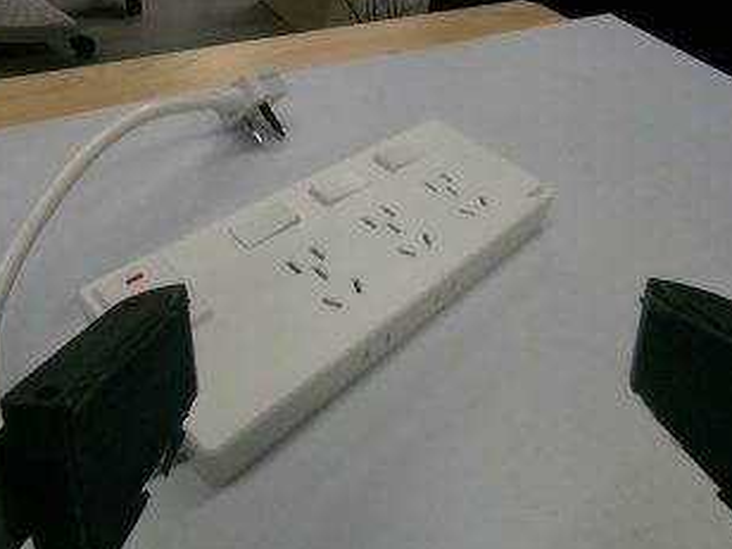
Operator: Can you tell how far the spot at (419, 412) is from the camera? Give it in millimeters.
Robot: It's 201 mm away.
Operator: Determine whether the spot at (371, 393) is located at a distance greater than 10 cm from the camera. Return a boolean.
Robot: True
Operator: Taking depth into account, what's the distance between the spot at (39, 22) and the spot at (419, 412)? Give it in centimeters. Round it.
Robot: That's roughly 173 cm.
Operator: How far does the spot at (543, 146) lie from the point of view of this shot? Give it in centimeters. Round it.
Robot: About 35 cm from the camera.
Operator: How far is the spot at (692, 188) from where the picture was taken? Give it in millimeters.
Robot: 335 mm or so.
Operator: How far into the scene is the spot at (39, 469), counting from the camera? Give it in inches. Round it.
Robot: About 2 in from the camera.
